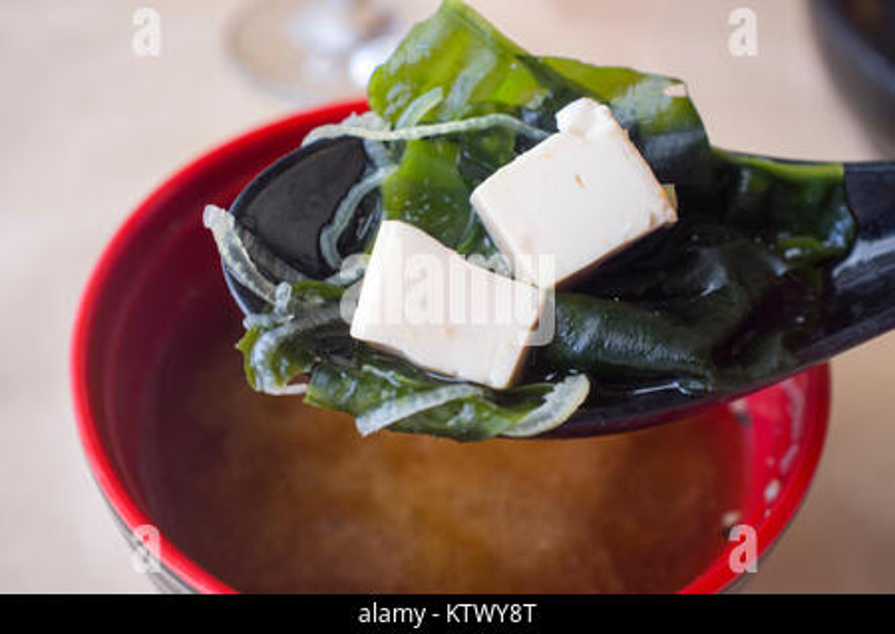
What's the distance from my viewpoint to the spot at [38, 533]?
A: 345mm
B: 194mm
B: 194mm
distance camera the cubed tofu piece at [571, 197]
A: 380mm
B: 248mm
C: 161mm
C: 161mm
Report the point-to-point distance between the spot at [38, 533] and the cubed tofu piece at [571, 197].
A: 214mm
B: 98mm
B: 98mm
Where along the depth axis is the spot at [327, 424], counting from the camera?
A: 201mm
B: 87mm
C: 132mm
A: 201mm
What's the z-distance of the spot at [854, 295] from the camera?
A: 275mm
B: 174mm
B: 174mm
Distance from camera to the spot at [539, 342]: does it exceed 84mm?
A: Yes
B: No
A: Yes
